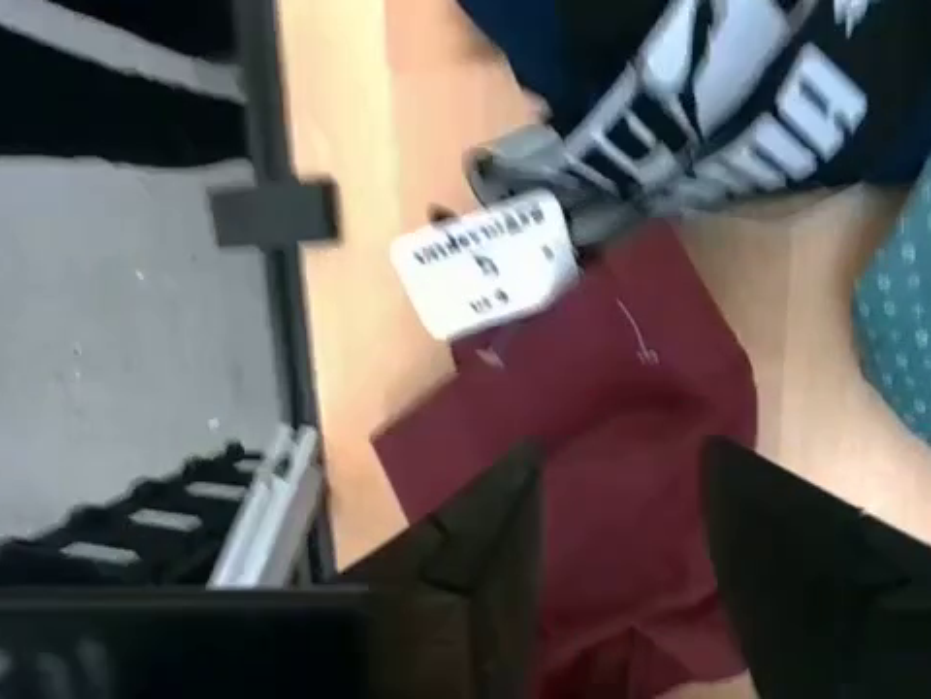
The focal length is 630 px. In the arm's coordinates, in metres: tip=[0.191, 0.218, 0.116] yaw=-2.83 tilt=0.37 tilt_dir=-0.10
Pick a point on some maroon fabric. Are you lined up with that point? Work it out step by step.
Maroon fabric: pixel (613, 379)
Spot straight below the gripper: (687, 359)
Gap right in the picture ~ -0.023 m
Gap up in the picture ~ -0.008 m
Picture right, in the arm's axes = (cos(yaw), sin(yaw)) = (cos(-2.83), sin(-2.83)) = (-0.952, -0.307)
Picture up, in the arm's axes = (-sin(yaw), cos(yaw)) = (0.307, -0.952)
Move = gap right * picture right + gap up * picture up = -0.023 * (-0.952, -0.307) + (-0.008) * (0.307, -0.952) = (0.019, 0.015) m
Target = tip + move = (0.191, 0.218) + (0.019, 0.015) = (0.210, 0.233) m
Length of the move = sqrt(0.019**2 + 0.015**2) = 0.024 m
Lined up (within 0.02 m)? 0.024 >= 0.02, so no
